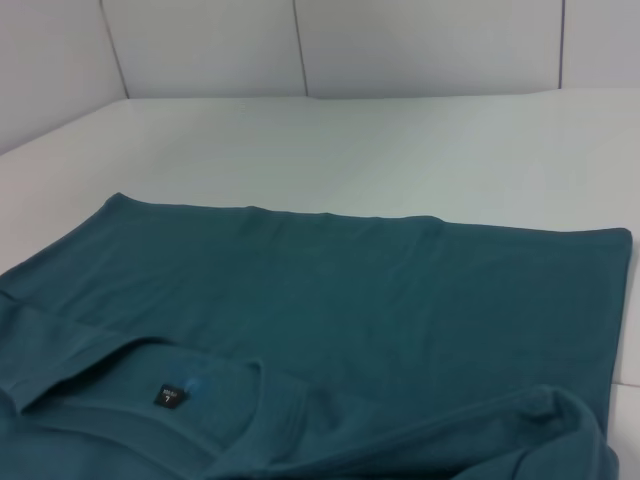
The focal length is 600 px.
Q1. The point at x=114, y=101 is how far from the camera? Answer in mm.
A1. 1137

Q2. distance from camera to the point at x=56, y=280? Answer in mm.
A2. 554

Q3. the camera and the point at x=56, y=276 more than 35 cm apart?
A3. Yes.

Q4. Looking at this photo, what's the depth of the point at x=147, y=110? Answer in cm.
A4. 105.4

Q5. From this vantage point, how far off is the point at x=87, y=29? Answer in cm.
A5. 106.3

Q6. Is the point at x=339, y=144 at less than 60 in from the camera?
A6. Yes.

